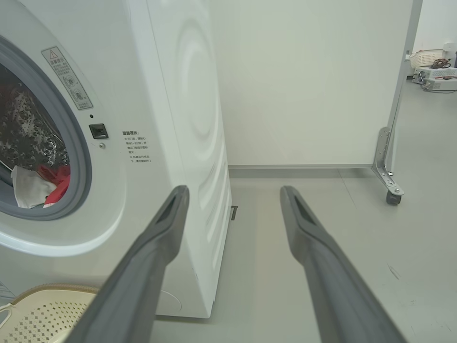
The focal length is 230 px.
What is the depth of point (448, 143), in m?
1.234
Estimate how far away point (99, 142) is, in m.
0.345
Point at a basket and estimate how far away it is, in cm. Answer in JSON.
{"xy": [46, 308], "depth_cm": 53.2}
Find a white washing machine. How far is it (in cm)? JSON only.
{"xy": [91, 70], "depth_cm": 27.8}
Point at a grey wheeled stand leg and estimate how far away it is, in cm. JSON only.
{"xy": [395, 192], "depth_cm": 82.3}
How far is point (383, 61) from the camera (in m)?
0.767
